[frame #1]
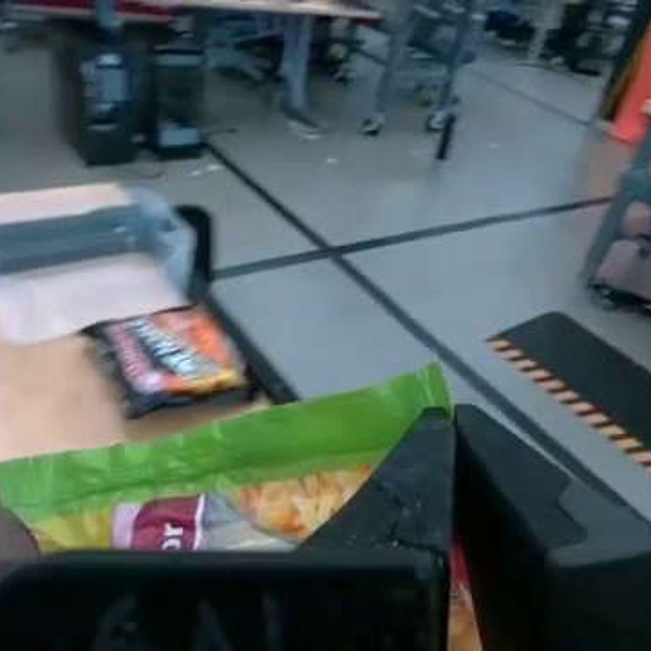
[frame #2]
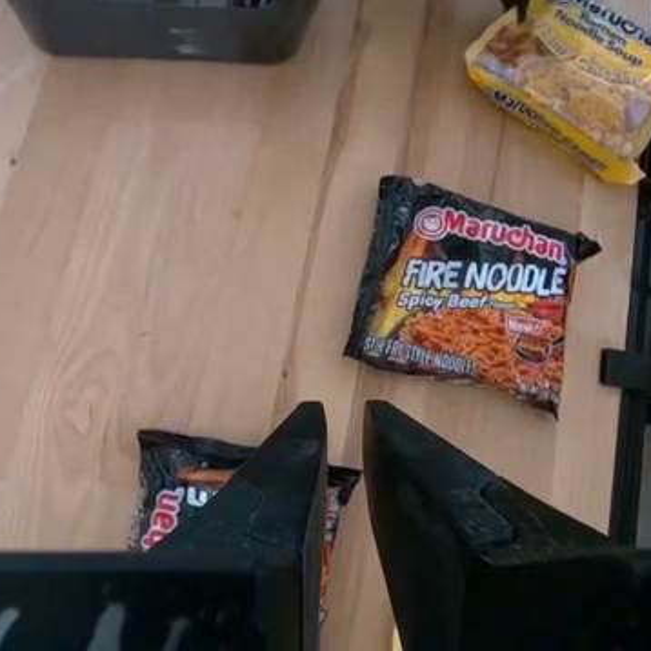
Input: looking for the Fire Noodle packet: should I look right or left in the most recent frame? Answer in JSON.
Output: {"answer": "right"}
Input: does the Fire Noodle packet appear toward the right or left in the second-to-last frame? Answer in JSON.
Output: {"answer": "left"}
